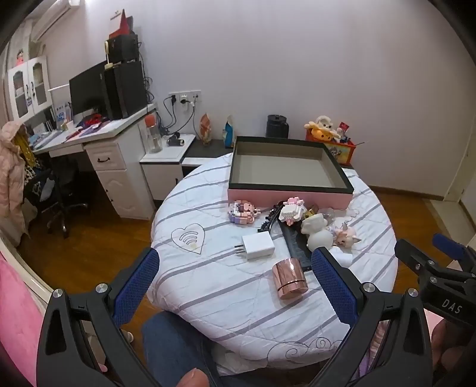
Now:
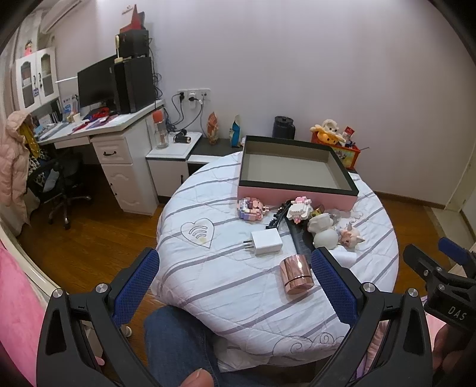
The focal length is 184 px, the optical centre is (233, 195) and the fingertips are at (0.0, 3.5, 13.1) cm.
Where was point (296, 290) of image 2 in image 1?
[290, 295]
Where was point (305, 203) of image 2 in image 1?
[297, 203]
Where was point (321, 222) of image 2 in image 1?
[314, 223]
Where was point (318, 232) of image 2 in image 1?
[312, 234]
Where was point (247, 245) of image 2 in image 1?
[238, 250]
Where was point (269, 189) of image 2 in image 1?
[261, 191]
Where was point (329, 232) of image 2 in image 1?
[324, 233]
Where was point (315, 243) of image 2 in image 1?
[309, 245]
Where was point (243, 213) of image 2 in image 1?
[233, 217]
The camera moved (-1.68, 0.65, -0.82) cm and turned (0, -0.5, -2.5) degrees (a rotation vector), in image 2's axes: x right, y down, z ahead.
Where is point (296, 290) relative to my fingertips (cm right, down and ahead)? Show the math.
In image 1: (290, 295)
Lens distortion: too large to triangulate
Depth by eye ≈ 24.3 cm
Right of the camera ≈ 9.7 cm
Down from the camera ≈ 14.5 cm
From the fingertips = (right, down, depth) − fingertips = (9.7, 14.5, 24.3) − (0.0, 3.5, 13.1) = (9.7, 11.0, 11.2) cm
Is that point where the fingertips would close? no
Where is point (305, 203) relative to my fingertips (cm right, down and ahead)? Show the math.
In image 1: (297, 203)
Lens distortion: small
Corrected for the turn = (297, 203) rotated by (0, 0.5, 2.5) degrees = (298, 206)
Shift in x = 298 − 305 = -7 px, too small to triangulate
Depth by eye ≈ 34.8 cm
Right of the camera ≈ 14.3 cm
Down from the camera ≈ 1.4 cm
From the fingertips = (right, down, depth) − fingertips = (14.3, 1.4, 34.8) − (0.0, 3.5, 13.1) = (14.3, -2.1, 21.7) cm
Is that point where the fingertips would close? no
